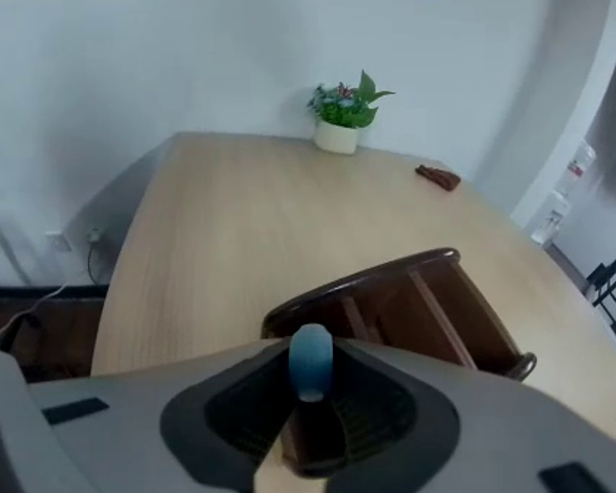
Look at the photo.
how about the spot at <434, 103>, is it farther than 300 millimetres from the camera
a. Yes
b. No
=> a
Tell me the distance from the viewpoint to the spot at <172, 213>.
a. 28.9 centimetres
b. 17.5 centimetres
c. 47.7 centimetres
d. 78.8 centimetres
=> a
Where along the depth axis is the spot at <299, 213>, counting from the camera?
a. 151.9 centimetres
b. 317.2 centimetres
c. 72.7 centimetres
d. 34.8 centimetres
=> d
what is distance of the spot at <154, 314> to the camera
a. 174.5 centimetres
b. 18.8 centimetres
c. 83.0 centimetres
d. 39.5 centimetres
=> b
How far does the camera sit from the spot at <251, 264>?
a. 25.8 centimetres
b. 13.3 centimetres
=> a
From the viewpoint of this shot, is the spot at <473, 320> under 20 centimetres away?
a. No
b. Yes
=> b
